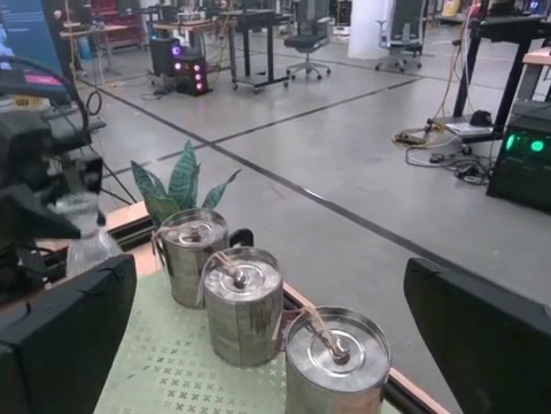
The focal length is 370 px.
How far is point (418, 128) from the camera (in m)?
3.745
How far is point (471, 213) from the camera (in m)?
2.421
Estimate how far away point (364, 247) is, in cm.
219.1
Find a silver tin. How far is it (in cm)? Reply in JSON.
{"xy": [334, 385], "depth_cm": 25.2}
